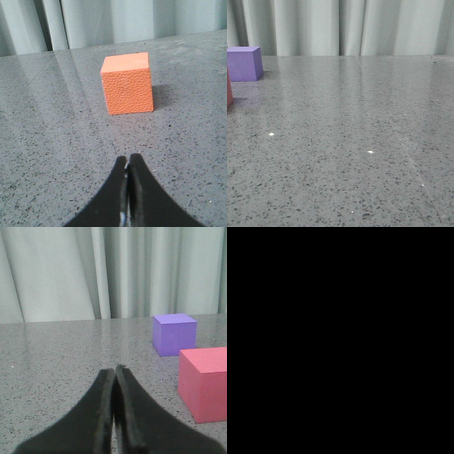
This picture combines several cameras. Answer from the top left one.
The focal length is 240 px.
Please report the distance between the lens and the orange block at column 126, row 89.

Approximately 29 cm.

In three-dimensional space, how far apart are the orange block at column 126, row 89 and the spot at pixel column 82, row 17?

Approximately 40 cm.

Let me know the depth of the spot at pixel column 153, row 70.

Approximately 43 cm.

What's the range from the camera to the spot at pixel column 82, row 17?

Approximately 61 cm.

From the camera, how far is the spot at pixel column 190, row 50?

Approximately 50 cm.

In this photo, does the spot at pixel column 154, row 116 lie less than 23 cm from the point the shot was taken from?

No.

